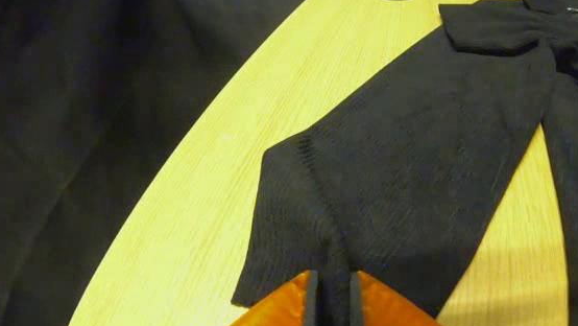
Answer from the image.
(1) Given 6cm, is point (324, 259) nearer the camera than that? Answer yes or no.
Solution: no
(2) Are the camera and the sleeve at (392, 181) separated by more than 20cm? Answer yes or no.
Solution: no
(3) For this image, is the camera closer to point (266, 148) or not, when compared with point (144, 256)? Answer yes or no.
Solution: no
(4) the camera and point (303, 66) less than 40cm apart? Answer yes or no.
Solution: yes
